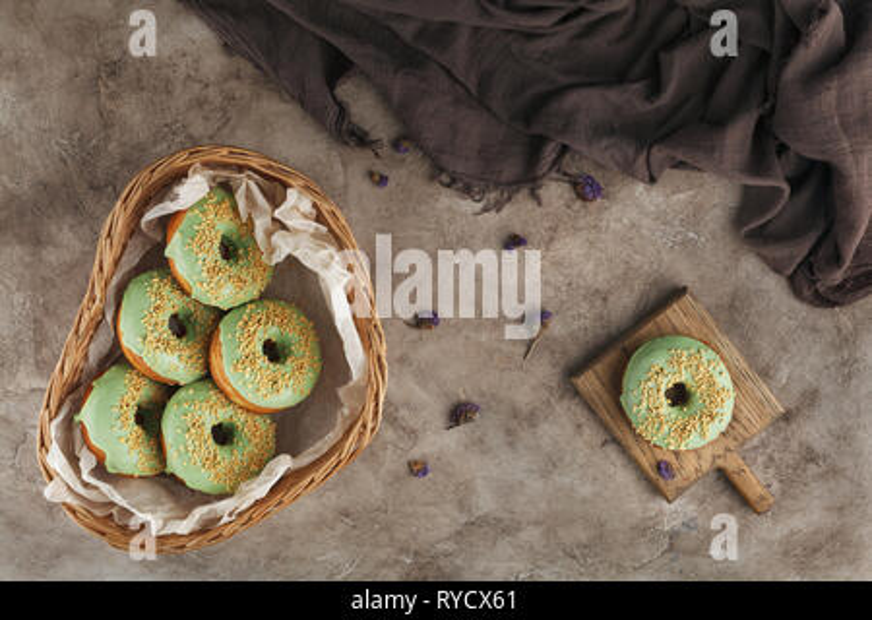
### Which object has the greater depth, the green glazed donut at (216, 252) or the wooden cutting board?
wooden cutting board

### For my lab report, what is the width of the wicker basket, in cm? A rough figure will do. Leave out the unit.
26

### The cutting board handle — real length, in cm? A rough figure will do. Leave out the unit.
6

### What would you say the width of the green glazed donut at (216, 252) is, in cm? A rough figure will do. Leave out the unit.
7

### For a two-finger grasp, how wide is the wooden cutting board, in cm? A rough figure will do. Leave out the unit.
11

